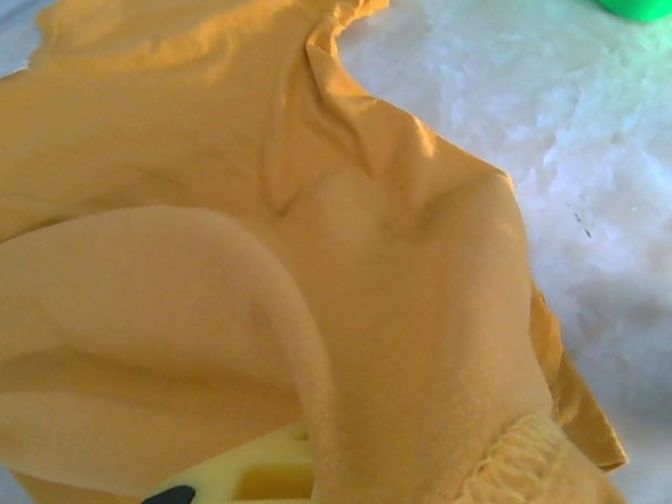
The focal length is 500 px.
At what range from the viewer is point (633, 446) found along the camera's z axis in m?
0.295

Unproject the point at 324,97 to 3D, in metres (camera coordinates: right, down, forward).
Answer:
(-0.009, -0.121, 0.389)

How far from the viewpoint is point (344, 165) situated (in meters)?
0.375

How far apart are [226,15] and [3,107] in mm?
204

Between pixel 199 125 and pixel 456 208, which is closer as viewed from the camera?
pixel 456 208

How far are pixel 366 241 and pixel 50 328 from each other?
0.208 metres

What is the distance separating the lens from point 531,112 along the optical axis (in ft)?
1.262

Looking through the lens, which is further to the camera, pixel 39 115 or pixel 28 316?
pixel 39 115

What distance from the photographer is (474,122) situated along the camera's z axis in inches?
15.22

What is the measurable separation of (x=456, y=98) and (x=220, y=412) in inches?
11.54

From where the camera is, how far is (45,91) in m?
0.424

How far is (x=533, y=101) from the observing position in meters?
0.388

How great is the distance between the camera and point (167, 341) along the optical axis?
0.286m

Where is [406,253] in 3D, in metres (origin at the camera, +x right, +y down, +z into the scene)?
(0.045, 0.001, 0.315)

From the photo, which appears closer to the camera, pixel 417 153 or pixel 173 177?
pixel 417 153

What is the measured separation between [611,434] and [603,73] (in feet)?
0.908

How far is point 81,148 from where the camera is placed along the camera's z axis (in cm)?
40.5

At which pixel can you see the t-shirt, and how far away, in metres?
(205,138), 0.399 metres
